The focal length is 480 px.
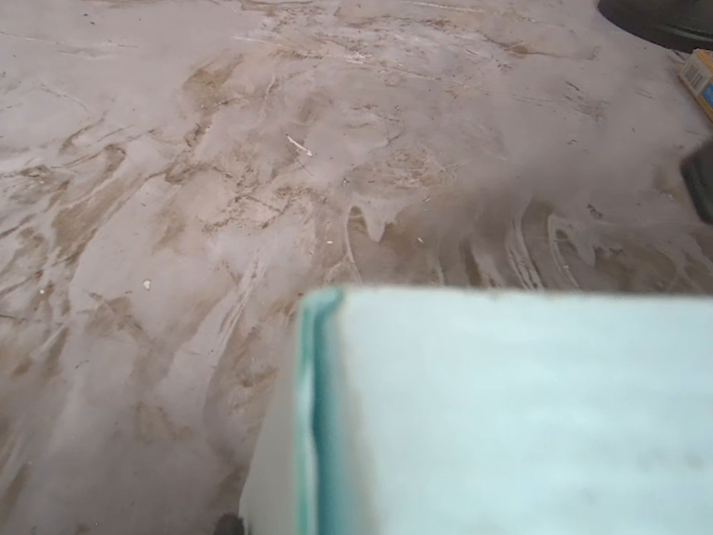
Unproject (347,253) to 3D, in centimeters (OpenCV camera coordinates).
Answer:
(-0.6, -0.5, 20.2)

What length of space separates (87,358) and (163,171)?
0.314 ft

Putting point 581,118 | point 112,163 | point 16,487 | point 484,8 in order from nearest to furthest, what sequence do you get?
point 16,487 < point 112,163 < point 581,118 < point 484,8

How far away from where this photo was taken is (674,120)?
1.147ft

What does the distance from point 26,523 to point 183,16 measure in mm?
302

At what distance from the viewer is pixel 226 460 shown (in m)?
0.135

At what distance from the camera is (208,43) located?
29.5 cm

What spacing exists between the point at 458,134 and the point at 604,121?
10.3 cm

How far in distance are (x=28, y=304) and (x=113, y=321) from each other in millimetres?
31

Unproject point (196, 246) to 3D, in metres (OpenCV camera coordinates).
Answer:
(-0.065, -0.007, 0.184)

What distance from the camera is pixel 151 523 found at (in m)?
0.119

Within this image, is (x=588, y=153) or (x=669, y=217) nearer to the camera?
(x=669, y=217)

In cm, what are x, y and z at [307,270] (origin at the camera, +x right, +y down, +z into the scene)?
(-2.1, 0.1, 19.1)

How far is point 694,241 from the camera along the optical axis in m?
0.264

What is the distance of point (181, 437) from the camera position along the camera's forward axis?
13.5 centimetres

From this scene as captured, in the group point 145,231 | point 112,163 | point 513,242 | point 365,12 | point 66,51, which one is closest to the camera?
point 145,231

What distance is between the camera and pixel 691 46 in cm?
43.0

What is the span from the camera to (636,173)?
0.295 meters

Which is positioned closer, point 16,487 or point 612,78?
point 16,487

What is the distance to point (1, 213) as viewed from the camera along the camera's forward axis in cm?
16.9

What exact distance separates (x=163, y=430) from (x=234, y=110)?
17.2cm

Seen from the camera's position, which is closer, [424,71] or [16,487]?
[16,487]
